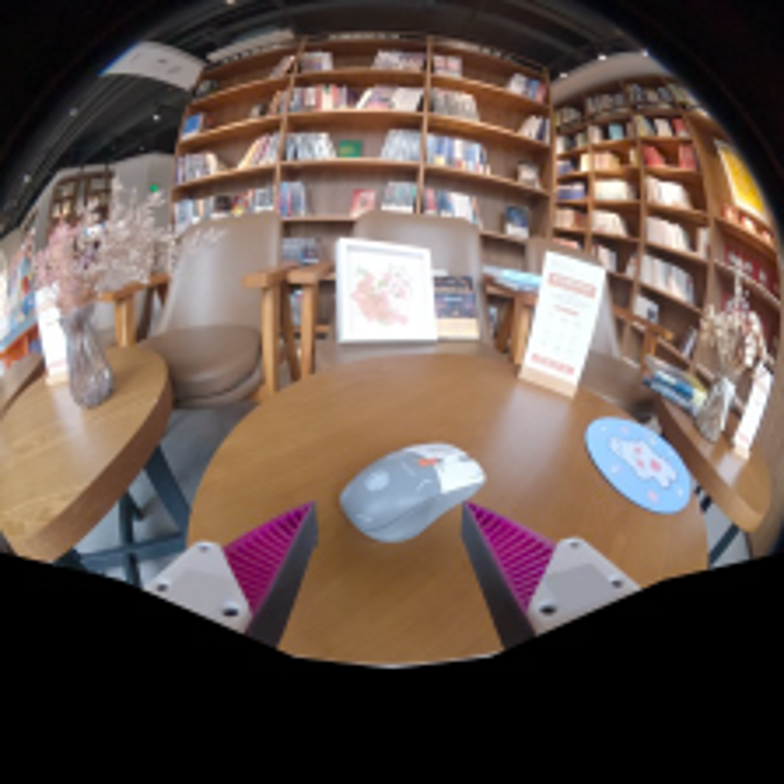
(1) The sign stays put; if you carried the grey computer mouse there, would you move it right or left across the image?
Solution: Right
(2) in the photo, does the sign have to go down or up to get to the grey computer mouse?
Solution: Down
(3) Relative to the grey computer mouse, is the sign farther from or closer to the camera?
Solution: Farther
(4) With the gripper camera view in mind, would the grey computer mouse be narrower than 2.8 centimetres?
Solution: No
